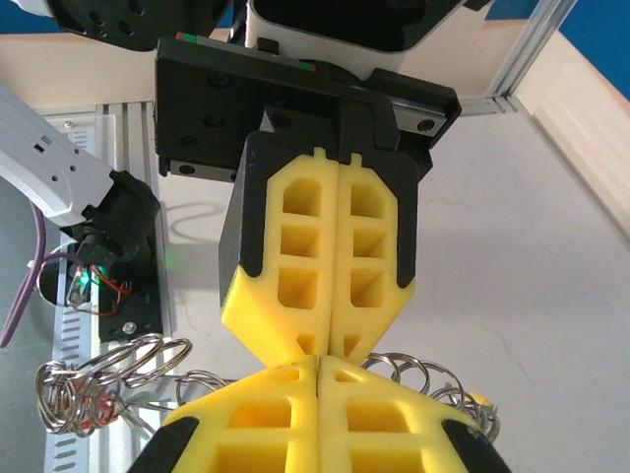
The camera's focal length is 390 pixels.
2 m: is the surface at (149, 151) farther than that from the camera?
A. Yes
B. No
B. No
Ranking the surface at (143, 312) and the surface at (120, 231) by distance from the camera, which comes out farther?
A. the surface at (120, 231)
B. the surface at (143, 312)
B. the surface at (143, 312)
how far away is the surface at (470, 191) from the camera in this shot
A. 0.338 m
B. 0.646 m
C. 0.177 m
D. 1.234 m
B. 0.646 m
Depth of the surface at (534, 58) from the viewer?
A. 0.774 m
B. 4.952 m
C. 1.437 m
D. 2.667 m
A. 0.774 m
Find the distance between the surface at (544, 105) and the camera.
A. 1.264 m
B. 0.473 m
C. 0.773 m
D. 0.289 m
C. 0.773 m
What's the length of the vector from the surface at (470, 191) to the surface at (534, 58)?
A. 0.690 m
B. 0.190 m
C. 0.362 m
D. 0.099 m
C. 0.362 m
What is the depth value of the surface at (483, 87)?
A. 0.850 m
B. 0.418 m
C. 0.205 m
A. 0.850 m
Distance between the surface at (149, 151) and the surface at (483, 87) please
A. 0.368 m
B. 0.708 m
B. 0.708 m
